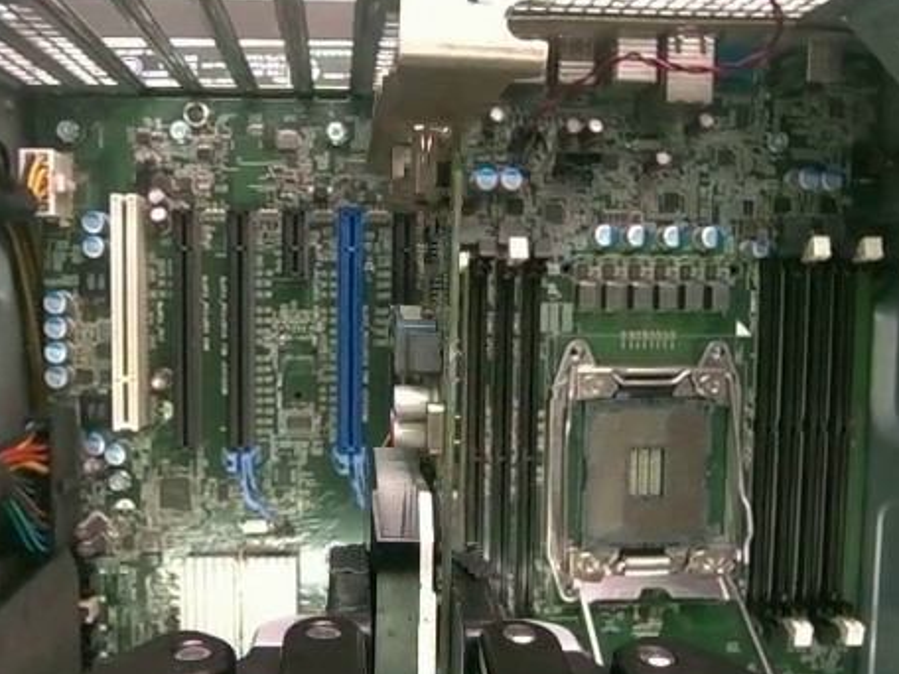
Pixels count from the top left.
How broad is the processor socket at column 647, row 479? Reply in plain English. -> I'd estimate 7.8cm.
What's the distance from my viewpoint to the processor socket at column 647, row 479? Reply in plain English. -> That's 30.4cm.
